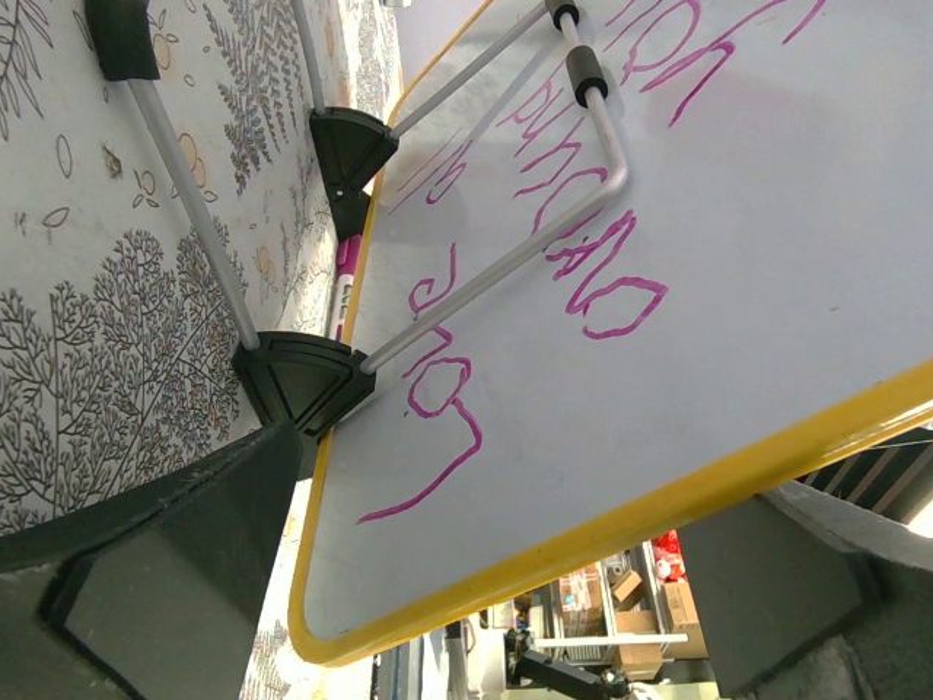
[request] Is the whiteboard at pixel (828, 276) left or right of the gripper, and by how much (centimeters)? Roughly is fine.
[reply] That's 6 cm right.
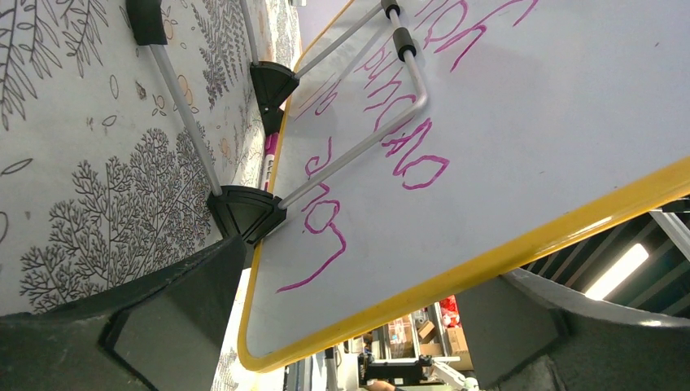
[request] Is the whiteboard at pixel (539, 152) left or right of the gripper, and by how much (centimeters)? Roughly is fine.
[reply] That's 7 cm right.
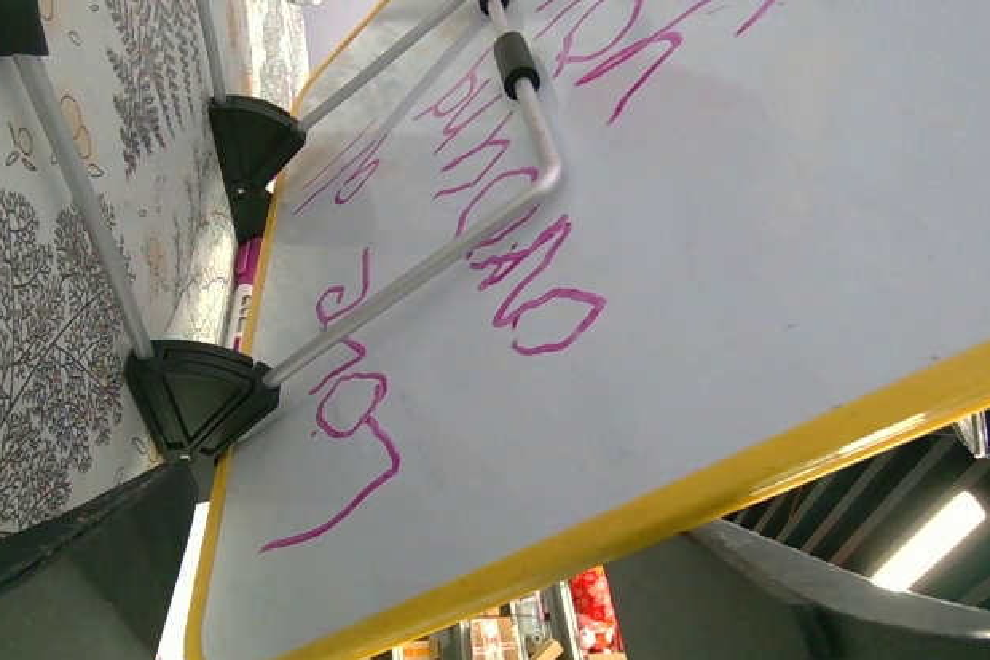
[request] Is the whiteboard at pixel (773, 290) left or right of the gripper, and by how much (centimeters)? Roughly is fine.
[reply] That's 6 cm right.
